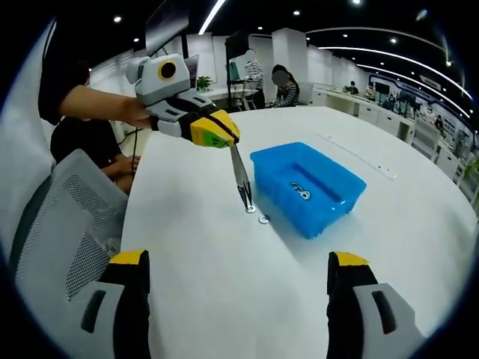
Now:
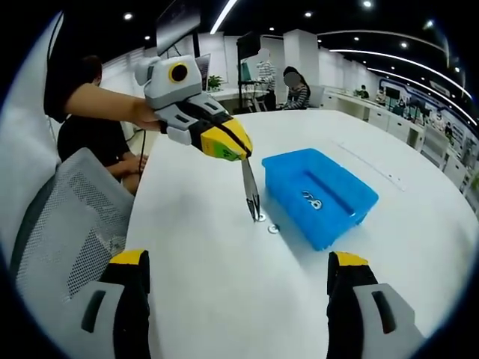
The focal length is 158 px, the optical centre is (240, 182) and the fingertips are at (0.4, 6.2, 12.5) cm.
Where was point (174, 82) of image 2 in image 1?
[164, 79]
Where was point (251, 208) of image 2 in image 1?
[243, 195]
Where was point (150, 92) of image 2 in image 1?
[141, 89]
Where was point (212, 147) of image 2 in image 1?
[201, 136]
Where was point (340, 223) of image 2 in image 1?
[330, 212]
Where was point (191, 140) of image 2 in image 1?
[181, 132]
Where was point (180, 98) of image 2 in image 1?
[170, 94]
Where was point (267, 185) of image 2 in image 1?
[256, 178]
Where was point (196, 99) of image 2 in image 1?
[185, 94]
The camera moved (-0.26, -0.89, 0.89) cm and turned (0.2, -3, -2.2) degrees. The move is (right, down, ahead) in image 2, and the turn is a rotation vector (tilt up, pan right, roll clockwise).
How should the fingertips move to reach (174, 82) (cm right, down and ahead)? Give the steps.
Match in image 1: (164, 79)
Lens distortion: too large to triangulate
Estimated depth ~ 15.8 cm
Right of the camera ~ -8.3 cm
Down from the camera ~ -12.7 cm
From the fingertips = (right, down, depth) - fingertips = (-8.3, -12.7, 15.8) - (0.4, 6.2, 12.5) = (-8.7, -18.9, 3.3) cm
Between the fingers? no
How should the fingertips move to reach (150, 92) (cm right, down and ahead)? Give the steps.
Match in image 1: (141, 89)
Lens distortion: too large to triangulate
Estimated depth ~ 15.2 cm
Right of the camera ~ -11.3 cm
Down from the camera ~ -11.4 cm
From the fingertips = (right, down, depth) - fingertips = (-11.3, -11.4, 15.2) - (0.4, 6.2, 12.5) = (-11.7, -17.6, 2.7) cm
Between the fingers? no
